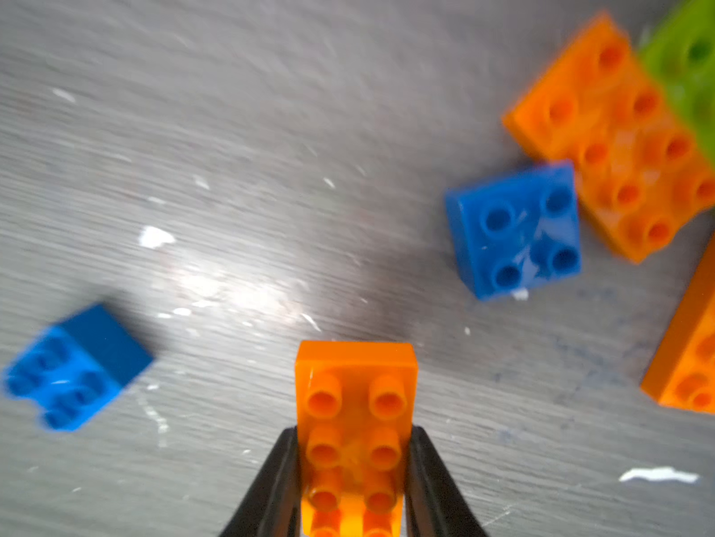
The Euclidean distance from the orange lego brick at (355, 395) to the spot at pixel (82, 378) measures 4.0 in.
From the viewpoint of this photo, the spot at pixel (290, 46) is 3.6 in away.
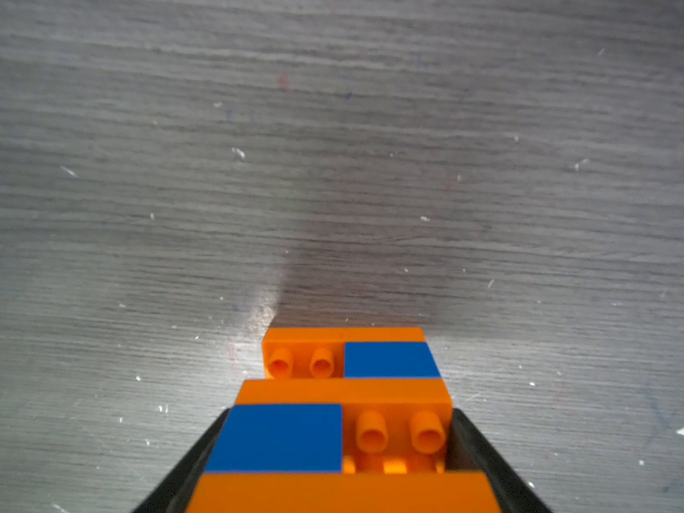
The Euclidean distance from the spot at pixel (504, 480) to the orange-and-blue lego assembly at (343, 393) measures 1.6 in.
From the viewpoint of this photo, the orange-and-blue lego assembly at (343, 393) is 3.2 in away.
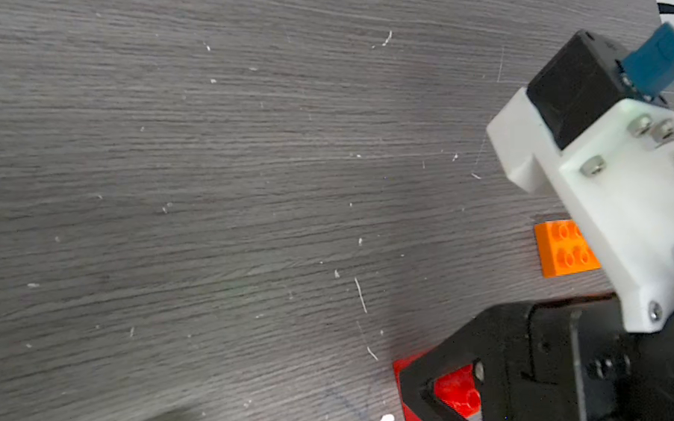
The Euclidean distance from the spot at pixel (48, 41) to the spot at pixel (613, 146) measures 8.0 in.
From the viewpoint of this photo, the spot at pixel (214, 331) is 7.7 in away.
